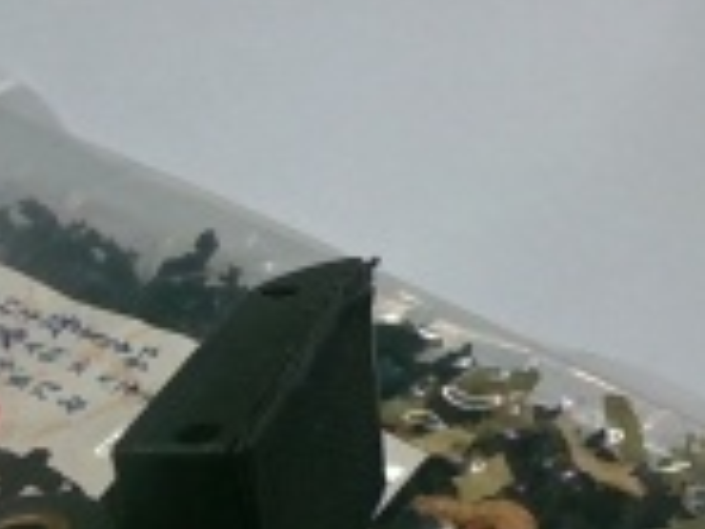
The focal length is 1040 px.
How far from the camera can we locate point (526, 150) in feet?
0.855

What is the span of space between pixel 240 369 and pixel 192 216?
15.8cm

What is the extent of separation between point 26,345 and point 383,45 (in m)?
0.141

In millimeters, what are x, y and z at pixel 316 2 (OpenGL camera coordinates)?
(-8, 75, -320)

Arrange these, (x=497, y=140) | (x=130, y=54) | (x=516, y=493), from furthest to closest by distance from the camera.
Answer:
(x=130, y=54) > (x=497, y=140) > (x=516, y=493)

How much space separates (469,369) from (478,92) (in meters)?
0.109

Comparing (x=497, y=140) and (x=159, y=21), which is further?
(x=159, y=21)

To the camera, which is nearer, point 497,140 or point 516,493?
point 516,493

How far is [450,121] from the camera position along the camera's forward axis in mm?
271

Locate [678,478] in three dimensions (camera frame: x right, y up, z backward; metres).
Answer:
(0.056, -0.037, -0.170)

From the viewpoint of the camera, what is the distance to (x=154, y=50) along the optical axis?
305 millimetres

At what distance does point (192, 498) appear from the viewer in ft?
0.257

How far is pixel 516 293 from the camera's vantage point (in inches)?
8.80

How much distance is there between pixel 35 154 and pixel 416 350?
0.116 meters

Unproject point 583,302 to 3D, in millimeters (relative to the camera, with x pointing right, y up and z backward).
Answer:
(50, -8, -220)

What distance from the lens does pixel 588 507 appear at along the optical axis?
0.164 meters

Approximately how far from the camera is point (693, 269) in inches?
8.87

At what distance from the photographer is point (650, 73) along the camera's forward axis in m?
0.282

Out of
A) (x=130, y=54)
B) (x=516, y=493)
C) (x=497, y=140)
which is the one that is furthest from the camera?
(x=130, y=54)

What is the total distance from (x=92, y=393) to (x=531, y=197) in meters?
0.110

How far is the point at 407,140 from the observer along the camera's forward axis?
0.876ft
